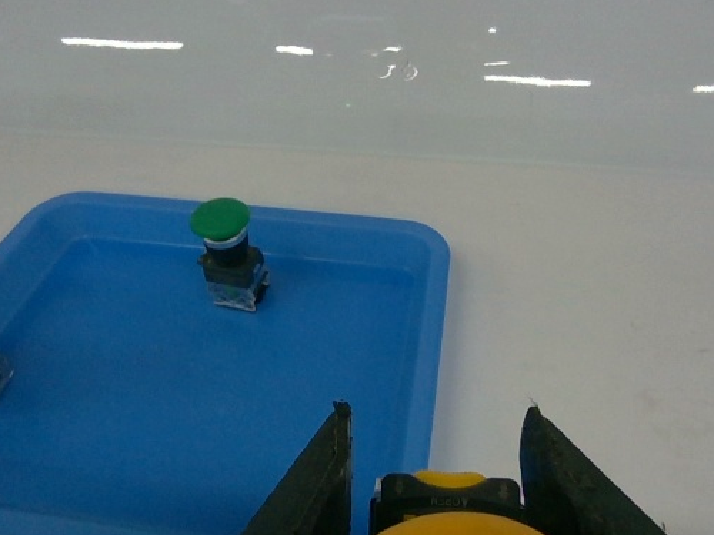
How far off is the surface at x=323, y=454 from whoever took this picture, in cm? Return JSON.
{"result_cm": 8.2}

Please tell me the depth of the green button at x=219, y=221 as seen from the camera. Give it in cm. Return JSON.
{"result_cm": 37.0}

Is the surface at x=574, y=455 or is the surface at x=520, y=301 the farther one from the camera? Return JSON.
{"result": "surface at x=520, y=301"}

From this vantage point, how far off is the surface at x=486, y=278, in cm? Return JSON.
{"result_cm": 43.4}

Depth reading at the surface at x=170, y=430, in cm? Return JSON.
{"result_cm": 34.9}

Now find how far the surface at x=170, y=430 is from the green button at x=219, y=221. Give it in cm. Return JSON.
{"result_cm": 13.2}

